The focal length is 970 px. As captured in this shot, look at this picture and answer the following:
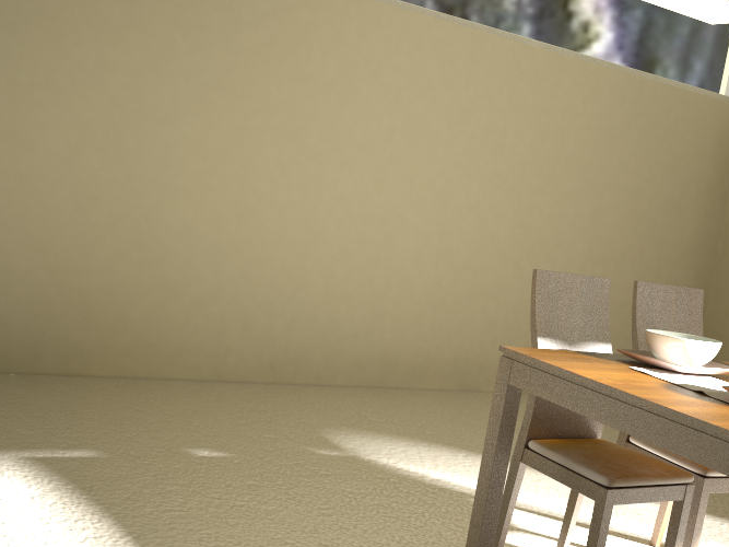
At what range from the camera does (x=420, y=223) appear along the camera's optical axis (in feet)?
19.0

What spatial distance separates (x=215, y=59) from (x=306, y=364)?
5.79 ft

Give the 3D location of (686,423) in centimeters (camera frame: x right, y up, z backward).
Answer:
(77, -36, -227)

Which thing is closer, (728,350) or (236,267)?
(236,267)

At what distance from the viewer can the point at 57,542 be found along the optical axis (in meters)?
2.90

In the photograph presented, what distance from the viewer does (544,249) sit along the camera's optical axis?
20.7 ft

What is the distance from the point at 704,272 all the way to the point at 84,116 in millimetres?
4565

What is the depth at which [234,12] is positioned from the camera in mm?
5044

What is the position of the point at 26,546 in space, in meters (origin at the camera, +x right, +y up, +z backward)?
(-0.98, -0.79, -2.84)

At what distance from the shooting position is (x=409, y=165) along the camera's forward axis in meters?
5.70

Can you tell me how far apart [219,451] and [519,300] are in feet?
9.17

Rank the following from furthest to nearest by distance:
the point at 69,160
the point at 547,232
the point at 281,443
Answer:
1. the point at 547,232
2. the point at 69,160
3. the point at 281,443

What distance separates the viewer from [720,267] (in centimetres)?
709

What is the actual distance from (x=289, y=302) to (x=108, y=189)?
1.18 m

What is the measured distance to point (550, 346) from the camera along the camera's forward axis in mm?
3162

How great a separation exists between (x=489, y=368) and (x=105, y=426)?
111 inches

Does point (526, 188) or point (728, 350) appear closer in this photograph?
point (526, 188)

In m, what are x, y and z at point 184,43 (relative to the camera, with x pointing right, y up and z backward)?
(-0.91, 1.16, -4.94)

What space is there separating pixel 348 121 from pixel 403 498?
240cm

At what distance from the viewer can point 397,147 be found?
18.5 feet

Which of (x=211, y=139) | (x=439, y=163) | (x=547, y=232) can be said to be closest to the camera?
(x=211, y=139)

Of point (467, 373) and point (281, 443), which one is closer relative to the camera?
point (281, 443)

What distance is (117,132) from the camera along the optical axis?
4852 mm
